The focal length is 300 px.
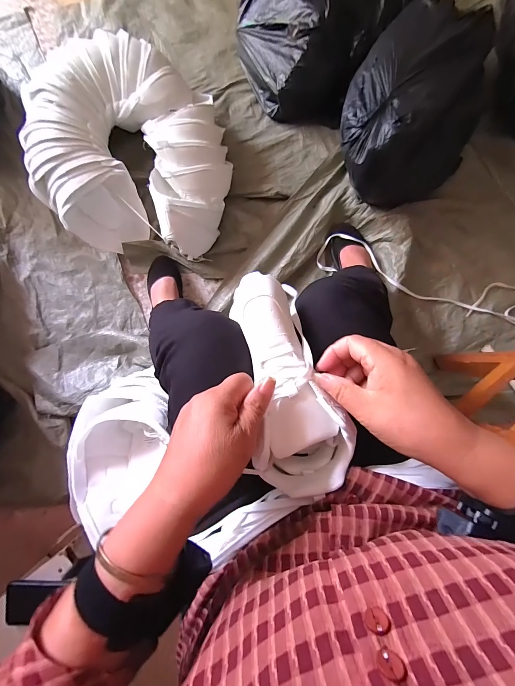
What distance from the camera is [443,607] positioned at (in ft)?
0.54

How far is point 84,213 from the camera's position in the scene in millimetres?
740

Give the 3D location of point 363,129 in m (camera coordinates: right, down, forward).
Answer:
(0.213, -0.431, 0.598)

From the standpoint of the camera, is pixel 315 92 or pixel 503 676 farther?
pixel 315 92

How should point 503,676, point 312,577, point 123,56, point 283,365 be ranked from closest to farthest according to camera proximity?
point 503,676
point 312,577
point 283,365
point 123,56

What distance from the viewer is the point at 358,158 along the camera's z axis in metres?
0.63

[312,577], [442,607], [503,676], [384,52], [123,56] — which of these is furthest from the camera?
[123,56]

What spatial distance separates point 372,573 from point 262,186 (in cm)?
85.8

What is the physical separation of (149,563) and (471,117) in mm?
1056

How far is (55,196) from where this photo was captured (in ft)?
2.34

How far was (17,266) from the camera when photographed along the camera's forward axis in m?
0.83

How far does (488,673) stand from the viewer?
13.5 cm

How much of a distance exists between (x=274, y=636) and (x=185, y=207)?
0.75 metres

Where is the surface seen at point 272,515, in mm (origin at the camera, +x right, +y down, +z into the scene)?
(15, 179, 309)

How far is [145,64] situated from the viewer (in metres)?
0.70

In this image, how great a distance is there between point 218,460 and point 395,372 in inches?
6.26

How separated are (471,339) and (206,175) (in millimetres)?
822

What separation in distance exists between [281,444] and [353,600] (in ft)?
0.44

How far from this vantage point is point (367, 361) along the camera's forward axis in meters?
0.26

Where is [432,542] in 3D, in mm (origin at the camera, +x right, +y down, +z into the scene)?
(121, 139, 206)

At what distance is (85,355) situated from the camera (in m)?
0.81

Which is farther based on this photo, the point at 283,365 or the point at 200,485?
the point at 283,365
